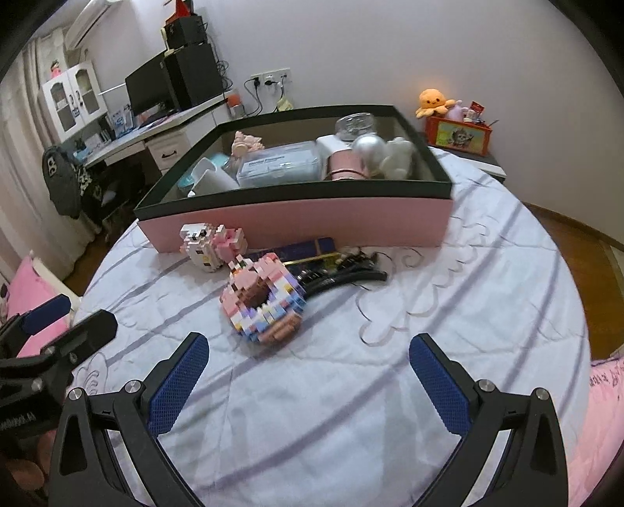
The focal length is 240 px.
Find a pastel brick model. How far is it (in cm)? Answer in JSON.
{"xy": [278, 310], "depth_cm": 13.5}
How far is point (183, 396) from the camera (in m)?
0.078
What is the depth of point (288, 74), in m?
1.014
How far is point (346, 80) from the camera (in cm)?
97.4
